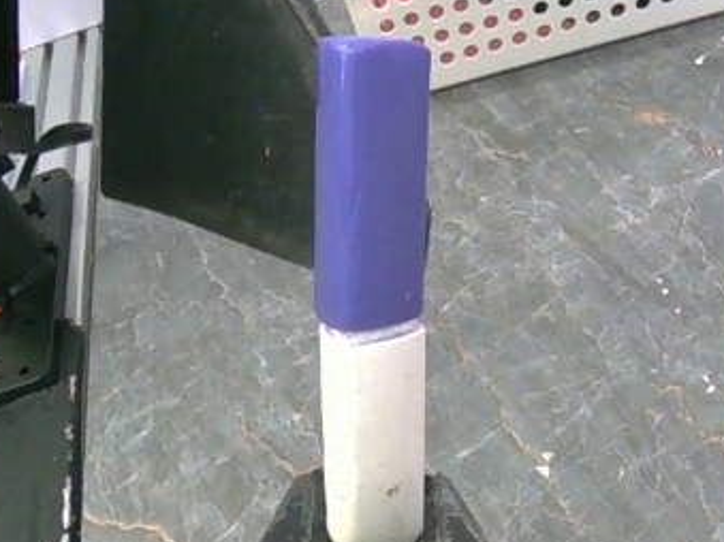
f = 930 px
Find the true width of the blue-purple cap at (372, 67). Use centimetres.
1.2 centimetres wide.
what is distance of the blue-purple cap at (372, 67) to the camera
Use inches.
The depth is 3.7 inches.
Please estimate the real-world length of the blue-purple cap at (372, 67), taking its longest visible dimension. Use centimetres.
It's about 3.0 centimetres long.
